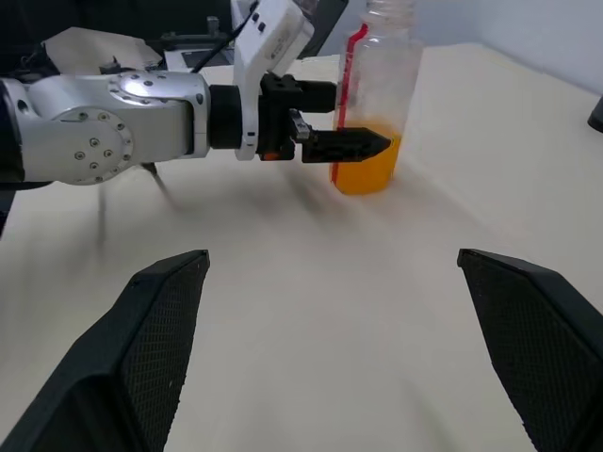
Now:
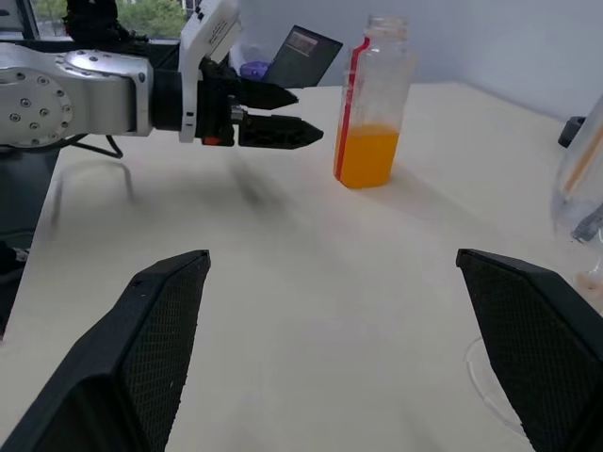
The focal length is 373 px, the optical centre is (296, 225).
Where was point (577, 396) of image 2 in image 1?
on the gripper
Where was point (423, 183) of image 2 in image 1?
[430, 184]
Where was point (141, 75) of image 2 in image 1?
moved
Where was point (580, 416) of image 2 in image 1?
on the gripper
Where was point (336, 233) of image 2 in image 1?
[328, 256]
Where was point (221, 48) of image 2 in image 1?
moved
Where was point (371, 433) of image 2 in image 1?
out of view
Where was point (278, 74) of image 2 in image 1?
hidden
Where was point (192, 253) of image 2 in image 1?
on the gripper
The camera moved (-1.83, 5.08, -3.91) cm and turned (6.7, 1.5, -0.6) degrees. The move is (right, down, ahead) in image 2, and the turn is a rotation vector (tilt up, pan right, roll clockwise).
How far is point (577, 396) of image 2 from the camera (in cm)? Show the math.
Same point in image 1: it moves with the camera, so can't triangulate
Depth by eye ~ 6.1 cm
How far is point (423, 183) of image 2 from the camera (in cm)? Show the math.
Same point in image 1: (430, 184)
Lens distortion: small
Without the rotation = (430, 184) rotated by (-6.7, -1.5, 0.6) degrees = (419, 229)
Parallax in y = 229 - 183 = 46 px
Pixels from centre = 229 - 225 = 4 px
Depth = (focal length * move down - pixels from centre * move ahead) / parallax = (373 * 5.08 - 4 * (-3.91)) / 46 = (1894.84 - (-15.64)) / 46 = 1910.48 / 46 = 41.5 cm
